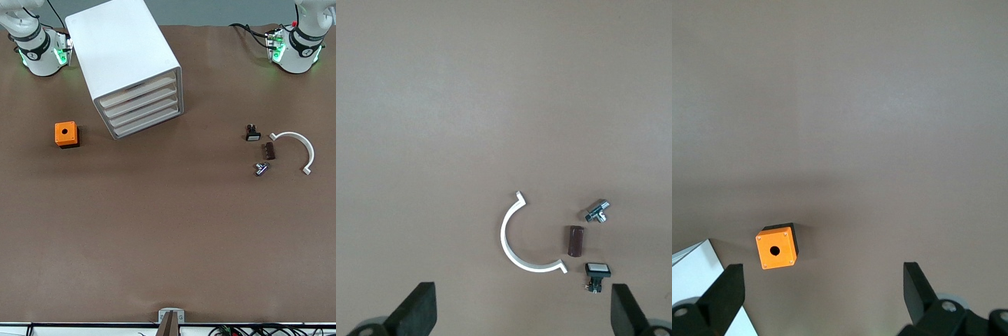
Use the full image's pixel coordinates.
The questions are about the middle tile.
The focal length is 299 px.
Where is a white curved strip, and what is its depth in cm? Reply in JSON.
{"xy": [513, 257], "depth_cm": 62.7}
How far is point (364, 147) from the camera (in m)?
0.60
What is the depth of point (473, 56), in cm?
58.4
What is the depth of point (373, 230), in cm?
62.9
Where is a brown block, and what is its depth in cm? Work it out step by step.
Location: (577, 239)
Edges: (575, 257), (577, 226)
Apparent size = √((577 − 575)² + (257 − 226)²) = 31 px
Physical size ≈ 6.6 cm
Depth = focal length × physical size / apparent size = 299 × 6.6 / 31 = 63.7 cm
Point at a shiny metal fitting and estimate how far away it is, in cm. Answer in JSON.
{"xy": [599, 211], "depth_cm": 62.2}
